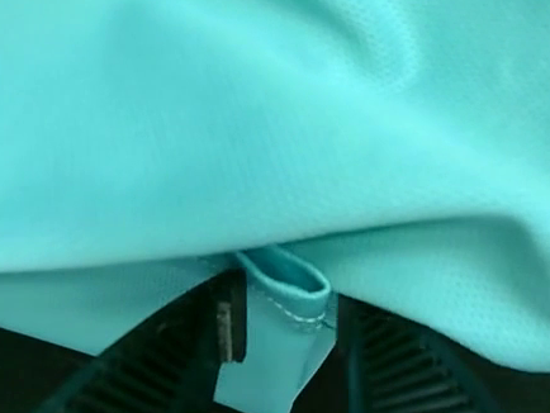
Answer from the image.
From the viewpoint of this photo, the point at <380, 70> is 13.4 cm away.
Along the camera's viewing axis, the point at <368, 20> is 13.2 cm out.
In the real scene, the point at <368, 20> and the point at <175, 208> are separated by 6.2 cm, point to point.
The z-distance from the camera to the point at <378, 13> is 13.2 cm.
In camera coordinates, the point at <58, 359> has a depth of 16.5 cm.
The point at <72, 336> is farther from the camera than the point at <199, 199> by 2.7 cm.
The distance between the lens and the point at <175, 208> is 13.5 cm.
